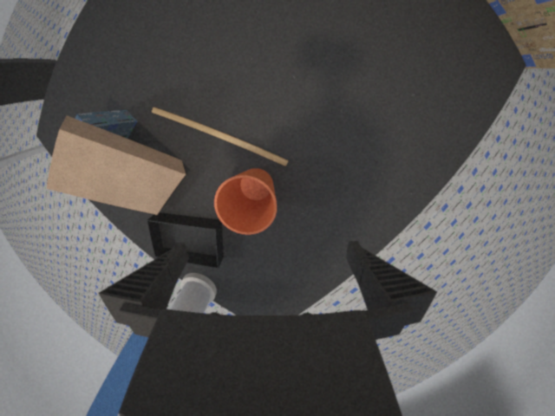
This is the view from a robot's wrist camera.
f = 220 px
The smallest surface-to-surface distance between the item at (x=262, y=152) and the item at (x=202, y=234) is 15 centimeters.
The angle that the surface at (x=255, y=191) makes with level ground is 0°.
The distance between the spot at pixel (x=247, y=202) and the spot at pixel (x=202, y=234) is 13 centimeters.
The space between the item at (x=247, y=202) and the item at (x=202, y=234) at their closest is 6 centimeters.
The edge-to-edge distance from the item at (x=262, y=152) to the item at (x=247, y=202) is 2 centimeters.
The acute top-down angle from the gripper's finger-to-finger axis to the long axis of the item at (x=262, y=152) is 24°.
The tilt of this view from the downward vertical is 23°.
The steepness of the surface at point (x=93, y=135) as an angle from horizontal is 90°.
